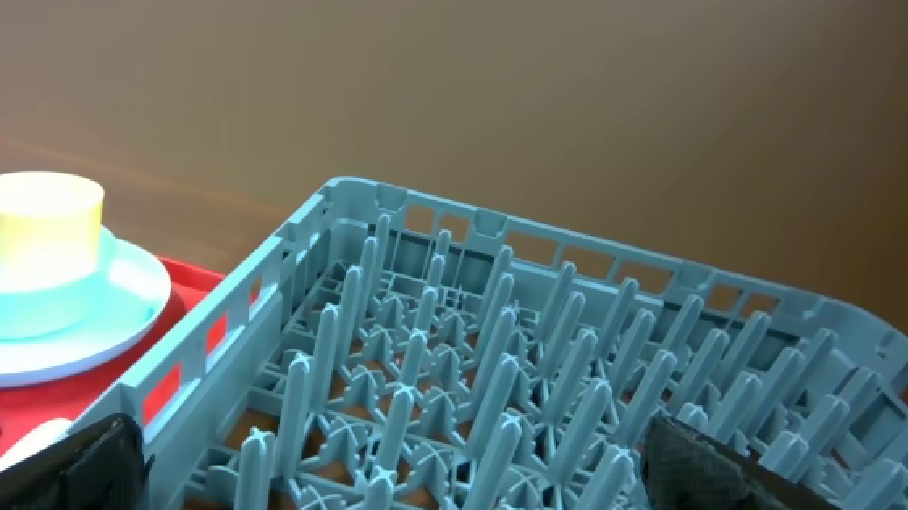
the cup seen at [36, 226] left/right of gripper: left
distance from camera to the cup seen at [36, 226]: 32.8 centimetres
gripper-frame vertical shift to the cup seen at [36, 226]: down 5.3 centimetres
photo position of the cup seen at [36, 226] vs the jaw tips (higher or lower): higher
